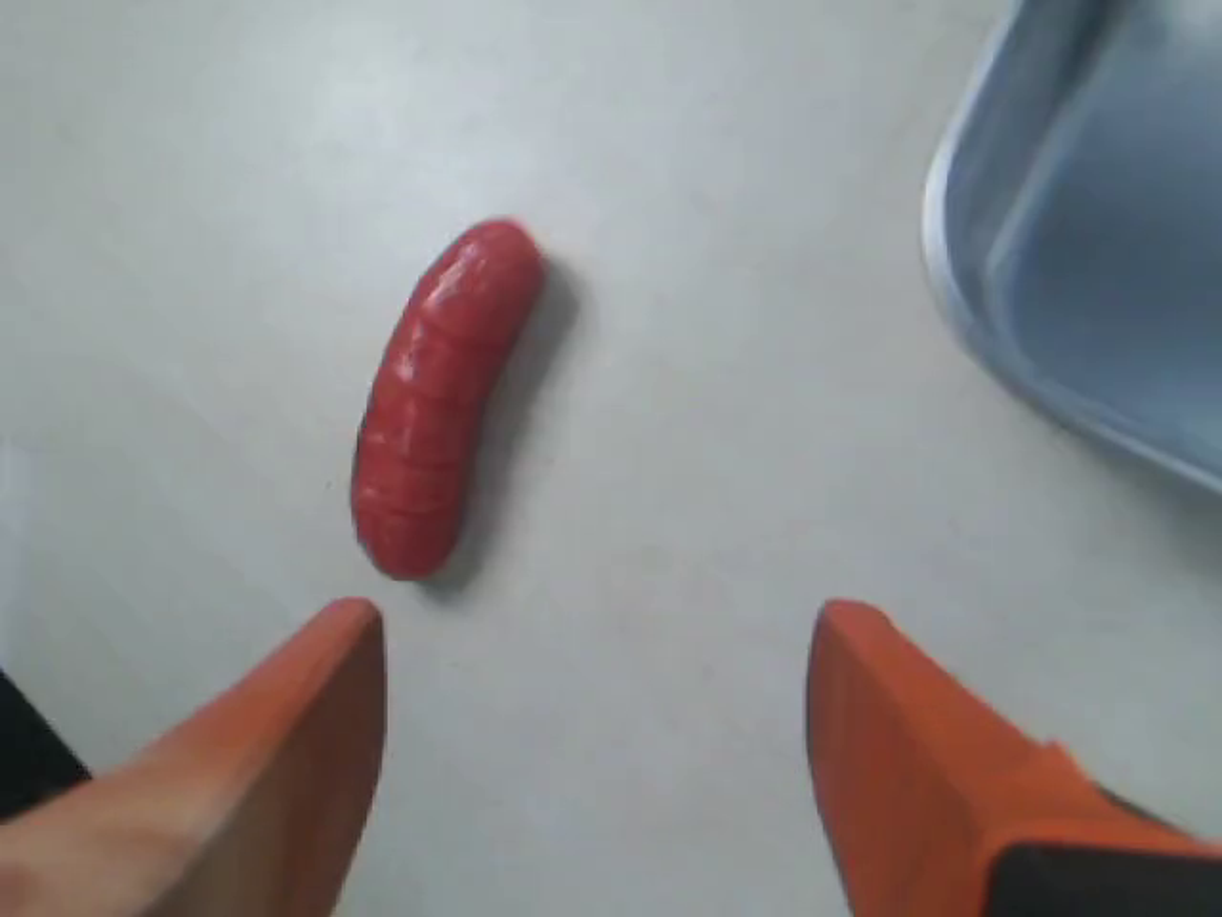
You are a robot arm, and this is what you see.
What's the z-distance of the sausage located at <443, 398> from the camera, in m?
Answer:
The sausage located at <443, 398> appears at a camera distance of 0.229 m.
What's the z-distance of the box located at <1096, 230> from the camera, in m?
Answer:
The box located at <1096, 230> appears at a camera distance of 0.212 m.
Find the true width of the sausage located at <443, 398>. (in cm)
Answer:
From the image, the width of the sausage located at <443, 398> is estimated at 2.8 cm.
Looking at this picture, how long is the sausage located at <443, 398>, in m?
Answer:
The physical length of the sausage located at <443, 398> comes to roughly 0.091 m.
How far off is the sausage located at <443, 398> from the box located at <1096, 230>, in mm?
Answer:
The 3D distance between the box located at <1096, 230> and the sausage located at <443, 398> comes to 155 mm.
